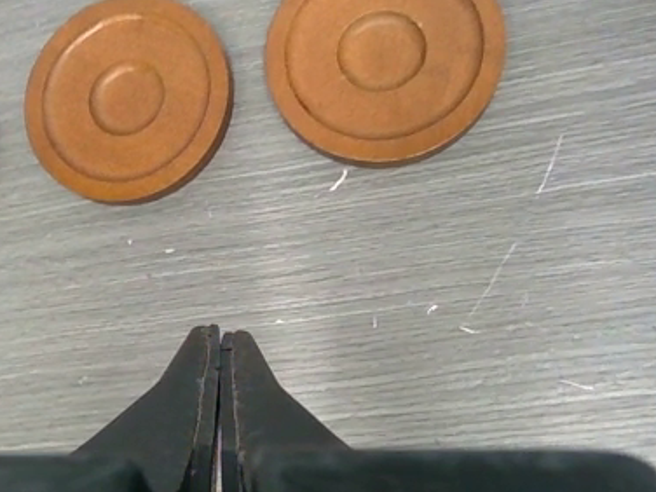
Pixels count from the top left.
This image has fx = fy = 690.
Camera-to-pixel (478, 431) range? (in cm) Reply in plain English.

Maybe 30 cm.

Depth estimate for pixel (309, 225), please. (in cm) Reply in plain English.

Maybe 32 cm.

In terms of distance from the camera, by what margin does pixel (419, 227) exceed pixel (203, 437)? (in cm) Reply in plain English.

It's 23 cm deeper.

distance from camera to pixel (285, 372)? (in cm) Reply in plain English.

Close to 31 cm.

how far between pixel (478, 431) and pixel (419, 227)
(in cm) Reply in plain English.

Roughly 9 cm in a straight line.

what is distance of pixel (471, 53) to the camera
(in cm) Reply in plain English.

32 cm.

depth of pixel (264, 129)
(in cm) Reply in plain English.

Estimated at 34 cm.

